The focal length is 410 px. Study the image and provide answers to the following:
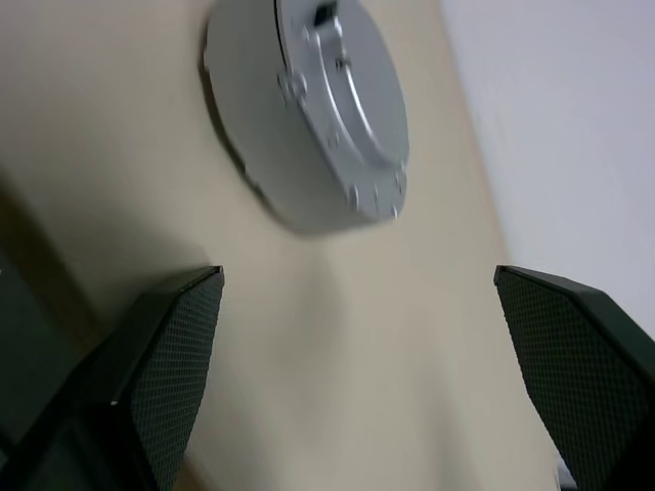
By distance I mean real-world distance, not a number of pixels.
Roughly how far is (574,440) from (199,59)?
0.413 ft

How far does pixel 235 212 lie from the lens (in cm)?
11.7

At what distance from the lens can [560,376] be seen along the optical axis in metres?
0.07

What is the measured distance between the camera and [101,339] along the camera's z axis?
81 mm

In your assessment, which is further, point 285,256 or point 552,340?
point 285,256

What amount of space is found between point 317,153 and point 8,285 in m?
0.07

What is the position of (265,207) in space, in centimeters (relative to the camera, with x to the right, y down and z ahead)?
(-2.0, -1.3, 12.9)

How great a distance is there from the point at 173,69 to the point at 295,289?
7.3 centimetres

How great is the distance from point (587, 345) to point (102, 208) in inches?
3.68

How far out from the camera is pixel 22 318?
0.09m

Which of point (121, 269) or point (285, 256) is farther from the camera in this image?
point (285, 256)

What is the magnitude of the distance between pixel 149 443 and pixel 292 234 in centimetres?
8.6

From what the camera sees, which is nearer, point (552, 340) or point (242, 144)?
point (552, 340)

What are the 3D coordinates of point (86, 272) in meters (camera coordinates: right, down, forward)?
(-0.047, 0.005, 0.079)

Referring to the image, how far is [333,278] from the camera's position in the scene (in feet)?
0.51

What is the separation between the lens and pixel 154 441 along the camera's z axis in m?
0.06

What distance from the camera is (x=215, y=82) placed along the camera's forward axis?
10.8cm

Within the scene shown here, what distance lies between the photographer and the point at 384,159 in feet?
0.40

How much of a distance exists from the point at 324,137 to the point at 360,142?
0.052ft

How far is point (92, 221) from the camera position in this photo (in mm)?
80

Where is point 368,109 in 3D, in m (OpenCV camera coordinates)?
(0.012, -0.039, 0.115)
